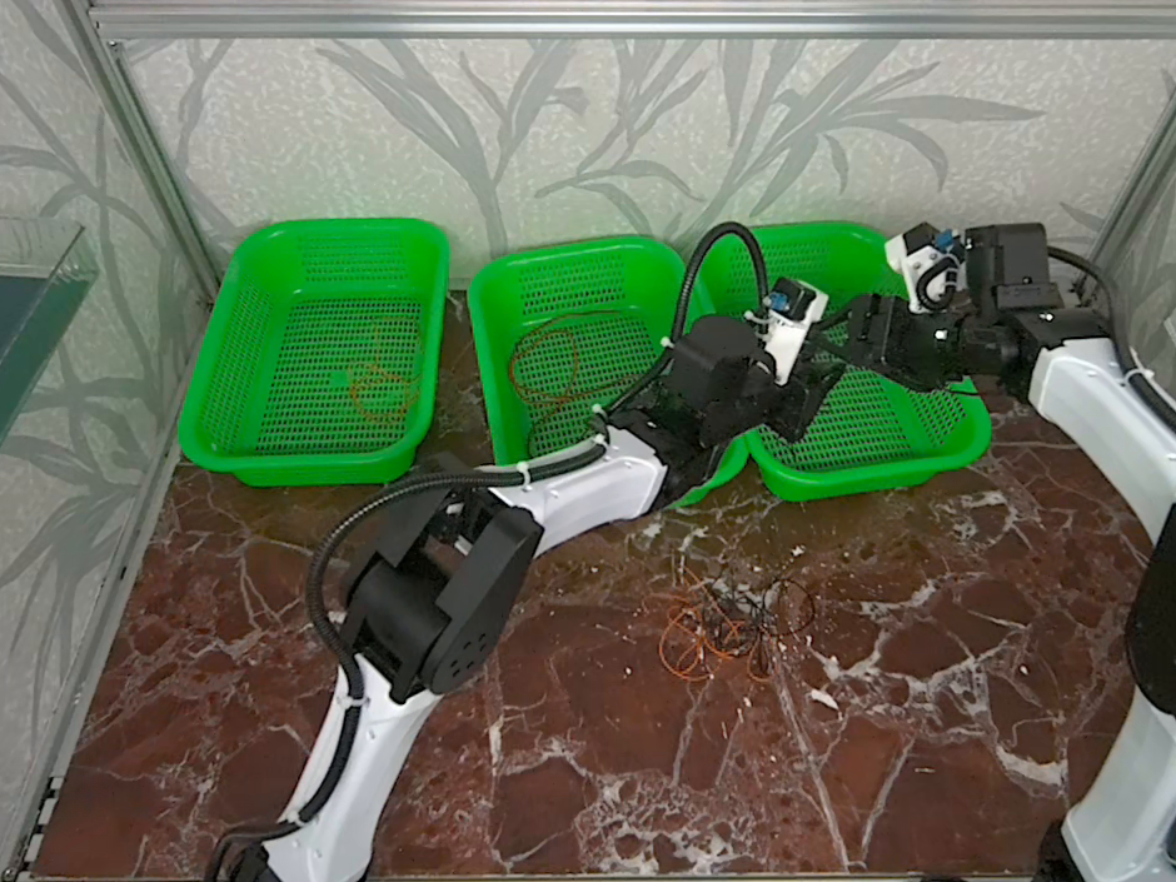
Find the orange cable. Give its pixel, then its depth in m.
(375, 384), 1.128 m
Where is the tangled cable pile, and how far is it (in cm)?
(714, 614), 93.0 cm
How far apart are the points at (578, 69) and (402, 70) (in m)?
0.199
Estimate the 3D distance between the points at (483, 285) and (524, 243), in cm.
12.9
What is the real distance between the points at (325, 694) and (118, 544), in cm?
34.8
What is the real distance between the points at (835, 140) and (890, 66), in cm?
10.8
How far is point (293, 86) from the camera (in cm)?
104.6
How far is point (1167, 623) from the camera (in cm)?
51.8
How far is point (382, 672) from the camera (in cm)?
58.6
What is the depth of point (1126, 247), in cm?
119.4
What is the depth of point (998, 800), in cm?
83.0
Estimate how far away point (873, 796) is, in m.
0.831
